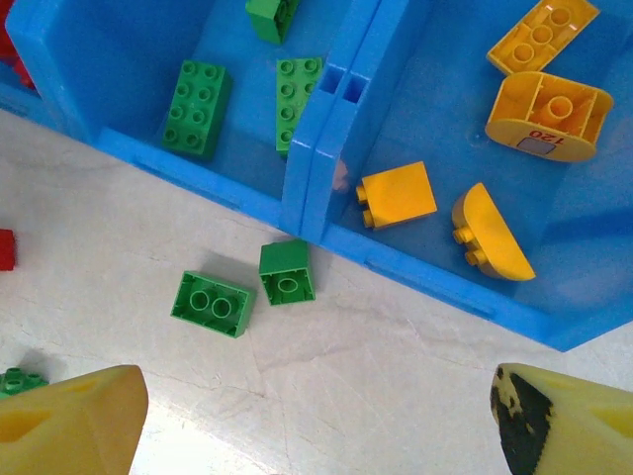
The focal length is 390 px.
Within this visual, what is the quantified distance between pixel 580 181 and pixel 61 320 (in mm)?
370

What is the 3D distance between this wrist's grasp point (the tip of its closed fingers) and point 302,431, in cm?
19.8

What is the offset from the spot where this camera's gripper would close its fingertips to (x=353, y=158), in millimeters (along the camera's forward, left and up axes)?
(111, -20, 77)

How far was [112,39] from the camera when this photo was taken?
0.22 metres

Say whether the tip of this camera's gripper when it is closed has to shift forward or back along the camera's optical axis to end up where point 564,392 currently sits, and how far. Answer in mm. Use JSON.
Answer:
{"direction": "back", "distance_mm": 20}

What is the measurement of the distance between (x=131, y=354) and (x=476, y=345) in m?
0.24

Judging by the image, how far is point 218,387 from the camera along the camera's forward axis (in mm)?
274

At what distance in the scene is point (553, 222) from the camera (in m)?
0.25

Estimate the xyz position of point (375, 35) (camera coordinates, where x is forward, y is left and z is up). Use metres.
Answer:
(0.165, -0.027, 0.087)

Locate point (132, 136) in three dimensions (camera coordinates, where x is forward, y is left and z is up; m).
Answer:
(0.264, 0.123, 0.070)

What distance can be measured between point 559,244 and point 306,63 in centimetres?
19.6

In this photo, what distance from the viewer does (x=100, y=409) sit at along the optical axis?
0.247 ft

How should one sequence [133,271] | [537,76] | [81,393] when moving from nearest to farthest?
[81,393], [537,76], [133,271]

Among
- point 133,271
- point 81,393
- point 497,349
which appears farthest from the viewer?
point 133,271

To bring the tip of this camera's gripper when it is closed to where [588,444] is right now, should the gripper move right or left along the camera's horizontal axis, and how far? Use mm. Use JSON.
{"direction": "right", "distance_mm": 43}

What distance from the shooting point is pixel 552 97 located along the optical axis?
225 mm

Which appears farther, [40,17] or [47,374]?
[47,374]

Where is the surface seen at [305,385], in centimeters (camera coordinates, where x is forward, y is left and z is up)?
(26.7, 0.5, -10.1)

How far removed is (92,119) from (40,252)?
0.438ft

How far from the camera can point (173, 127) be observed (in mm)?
268

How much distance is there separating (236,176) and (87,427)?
22.5 centimetres

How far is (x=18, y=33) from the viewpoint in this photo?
7.27 inches

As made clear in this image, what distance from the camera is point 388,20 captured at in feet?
0.54

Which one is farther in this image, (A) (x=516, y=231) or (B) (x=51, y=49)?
(A) (x=516, y=231)

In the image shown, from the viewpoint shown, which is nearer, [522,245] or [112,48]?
[112,48]

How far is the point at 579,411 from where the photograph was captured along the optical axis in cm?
6.7

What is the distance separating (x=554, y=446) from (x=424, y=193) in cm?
17.8
